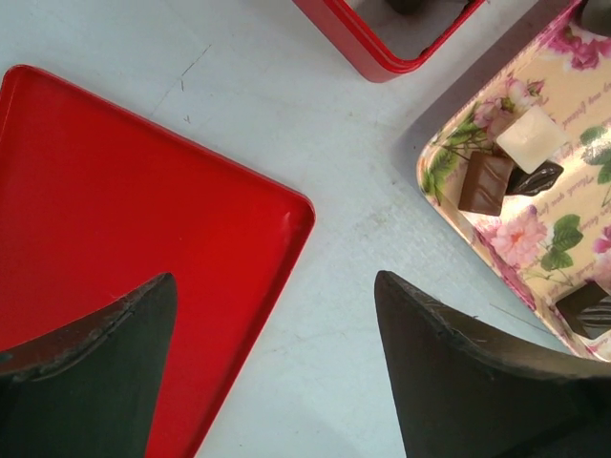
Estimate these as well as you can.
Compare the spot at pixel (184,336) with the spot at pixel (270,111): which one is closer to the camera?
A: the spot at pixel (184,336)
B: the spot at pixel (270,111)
B
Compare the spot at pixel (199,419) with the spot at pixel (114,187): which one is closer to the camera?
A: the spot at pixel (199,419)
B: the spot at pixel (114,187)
B
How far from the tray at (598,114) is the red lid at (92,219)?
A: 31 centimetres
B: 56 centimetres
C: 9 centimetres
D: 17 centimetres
A
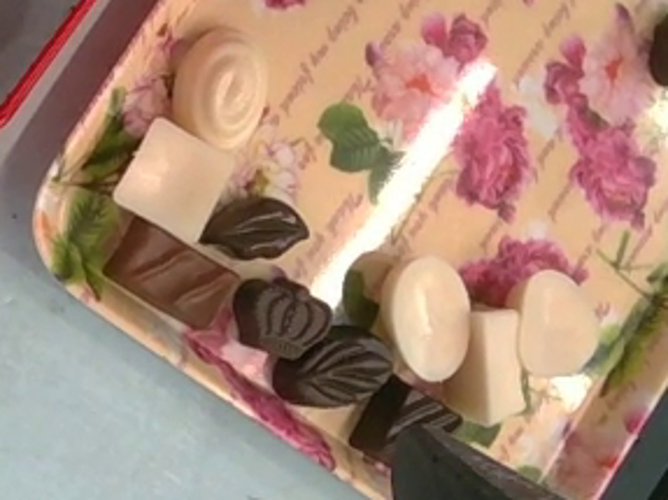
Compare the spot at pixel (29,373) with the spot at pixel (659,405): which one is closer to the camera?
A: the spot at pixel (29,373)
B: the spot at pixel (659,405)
A
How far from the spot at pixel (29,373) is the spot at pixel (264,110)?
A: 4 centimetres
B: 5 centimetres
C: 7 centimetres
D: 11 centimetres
D
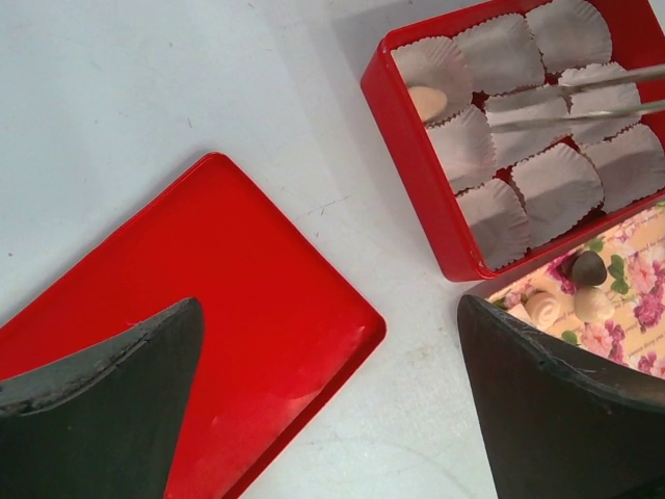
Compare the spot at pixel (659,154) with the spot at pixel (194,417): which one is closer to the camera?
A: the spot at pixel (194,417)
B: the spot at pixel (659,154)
A
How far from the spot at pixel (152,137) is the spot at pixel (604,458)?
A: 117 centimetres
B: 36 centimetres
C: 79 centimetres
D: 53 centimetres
B
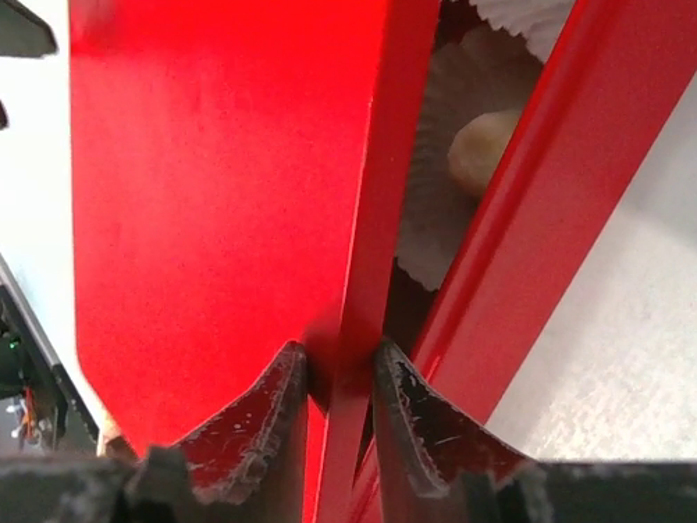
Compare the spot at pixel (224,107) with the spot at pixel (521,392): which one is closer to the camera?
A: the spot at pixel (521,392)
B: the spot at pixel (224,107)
B
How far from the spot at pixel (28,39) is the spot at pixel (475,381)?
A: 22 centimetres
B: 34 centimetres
A
